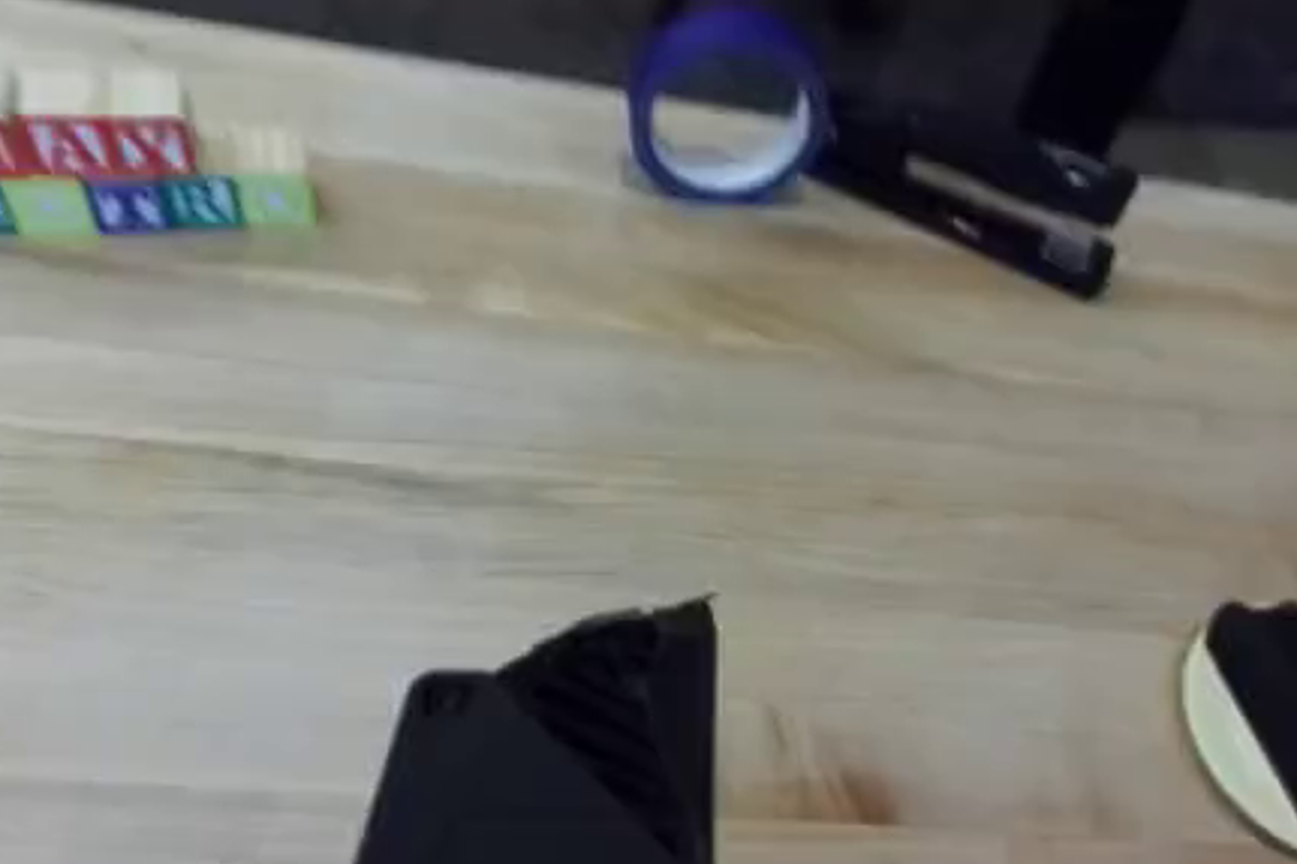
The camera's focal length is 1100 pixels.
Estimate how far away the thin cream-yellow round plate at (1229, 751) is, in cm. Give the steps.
Real size ≈ 7.9 cm
Edge pixels: (1183, 662), (1277, 840)
Apparent size = √((1277 − 1183)² + (840 − 662)²) = 201 px
Distance from the camera = focal length × real size / apparent size = 1100 × 7.9 / 201 = 43.2 cm
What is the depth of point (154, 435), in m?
0.434
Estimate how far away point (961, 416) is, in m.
0.523
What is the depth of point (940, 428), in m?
0.516
